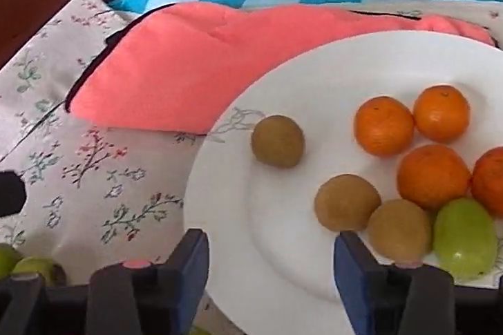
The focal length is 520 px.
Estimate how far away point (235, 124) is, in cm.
30.1
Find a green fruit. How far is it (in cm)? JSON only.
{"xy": [463, 228], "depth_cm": 19.6}
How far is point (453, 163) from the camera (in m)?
0.218
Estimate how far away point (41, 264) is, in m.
0.264
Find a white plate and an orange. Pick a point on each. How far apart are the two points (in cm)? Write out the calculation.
White plate: pixel (271, 282), depth ≈ 22.9 cm
Orange: pixel (432, 175), depth ≈ 21.8 cm
Gap in the image plane ≈ 8.7 cm
Depth gap = 22.9 - 21.8 = 1.1 cm
Distance = √(gap in the image plane² + depth gap²) = √(8.7² + 1.1²) = 8.8 cm
